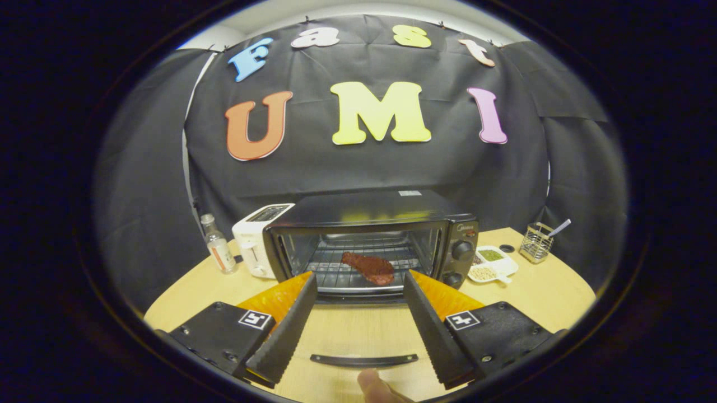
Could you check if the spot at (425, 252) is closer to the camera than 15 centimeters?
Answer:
No
